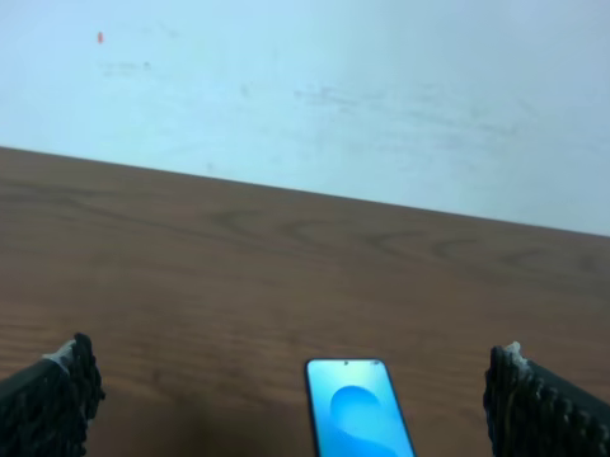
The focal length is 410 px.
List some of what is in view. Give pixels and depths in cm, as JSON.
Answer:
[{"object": "phone", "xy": [359, 413], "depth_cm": 33.0}, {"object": "pale wall", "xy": [294, 100], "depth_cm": 53.7}]

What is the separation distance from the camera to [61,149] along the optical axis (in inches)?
21.98

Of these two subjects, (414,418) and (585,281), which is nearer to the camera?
(414,418)

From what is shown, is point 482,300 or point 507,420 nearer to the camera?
point 507,420

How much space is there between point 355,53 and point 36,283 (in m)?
0.431

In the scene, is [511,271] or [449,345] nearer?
[449,345]

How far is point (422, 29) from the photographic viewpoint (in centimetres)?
49.6

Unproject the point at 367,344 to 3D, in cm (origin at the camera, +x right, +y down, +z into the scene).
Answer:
(6.1, 11.3, 40.1)

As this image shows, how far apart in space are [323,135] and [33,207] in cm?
36.7

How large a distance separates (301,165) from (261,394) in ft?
1.123

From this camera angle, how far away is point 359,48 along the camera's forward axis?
50.4 cm

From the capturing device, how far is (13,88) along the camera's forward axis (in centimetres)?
51.0

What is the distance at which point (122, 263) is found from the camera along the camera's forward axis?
423 millimetres

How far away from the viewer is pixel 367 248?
0.531m

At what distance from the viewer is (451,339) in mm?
429

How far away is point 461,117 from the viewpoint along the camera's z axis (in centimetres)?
56.3

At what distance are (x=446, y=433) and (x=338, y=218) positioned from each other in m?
0.305

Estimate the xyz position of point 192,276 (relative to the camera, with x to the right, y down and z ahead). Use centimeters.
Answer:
(-11.7, 5.0, 42.8)
